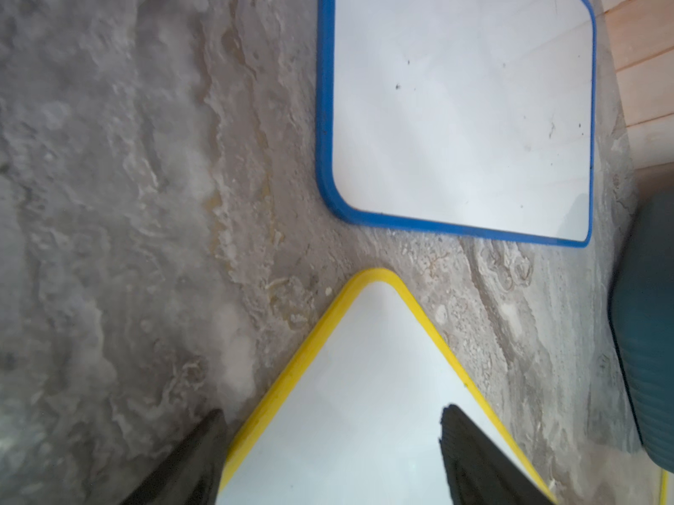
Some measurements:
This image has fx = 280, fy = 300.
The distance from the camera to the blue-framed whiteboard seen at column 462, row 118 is 16.4 centimeters.
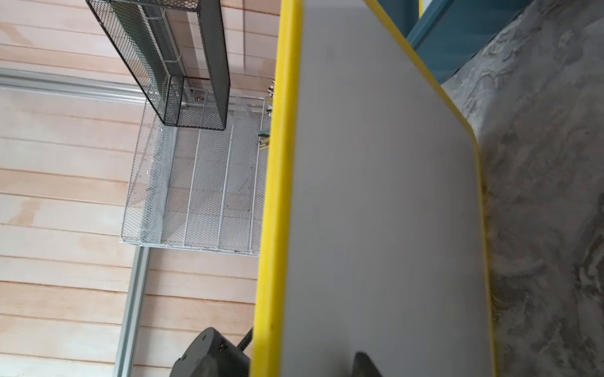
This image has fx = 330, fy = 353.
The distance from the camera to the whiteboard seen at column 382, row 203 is 12.6 centimeters.
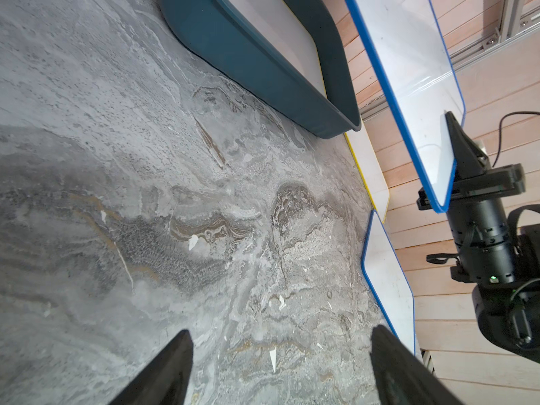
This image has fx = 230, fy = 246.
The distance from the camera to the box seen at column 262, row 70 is 25.4 centimeters.
